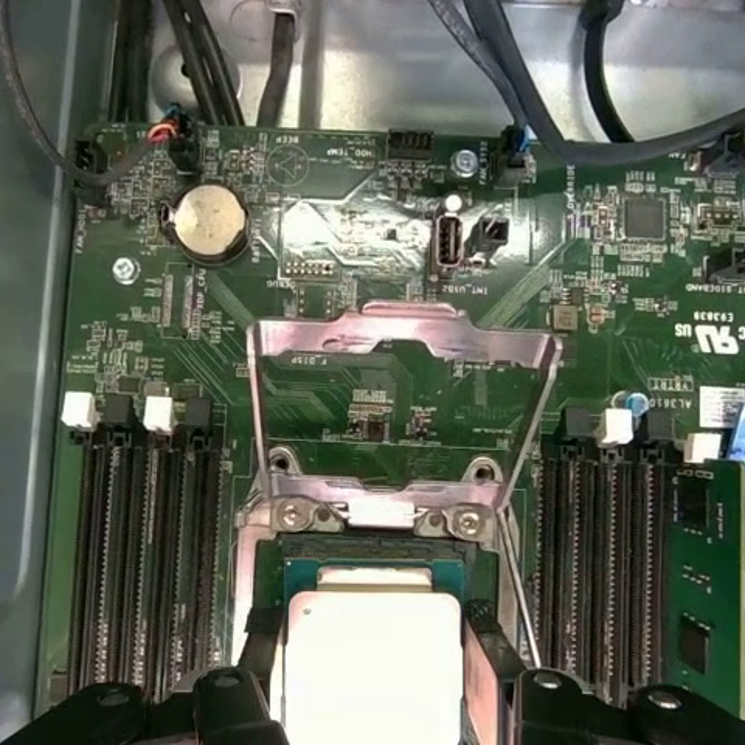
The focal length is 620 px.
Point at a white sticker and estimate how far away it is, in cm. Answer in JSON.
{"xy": [720, 404], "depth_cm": 17.0}
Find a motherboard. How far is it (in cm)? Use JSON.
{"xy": [666, 286], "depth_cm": 17.3}
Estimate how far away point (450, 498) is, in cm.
16.6
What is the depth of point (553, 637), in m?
0.16
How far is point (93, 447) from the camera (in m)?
0.16
